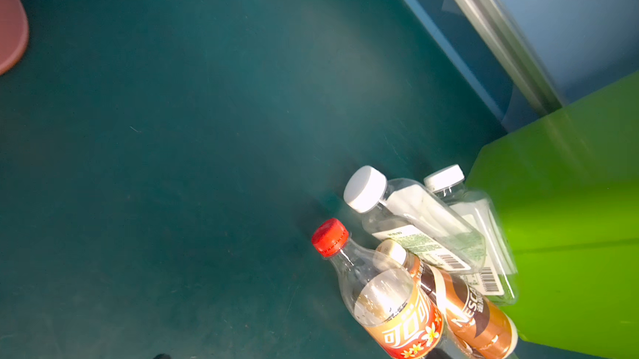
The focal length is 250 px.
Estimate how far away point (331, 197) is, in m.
0.255
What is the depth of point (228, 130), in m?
0.218
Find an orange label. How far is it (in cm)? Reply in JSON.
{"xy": [408, 335], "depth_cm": 19.4}
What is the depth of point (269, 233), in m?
0.218
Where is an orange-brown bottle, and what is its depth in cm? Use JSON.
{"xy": [476, 320], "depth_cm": 23.7}
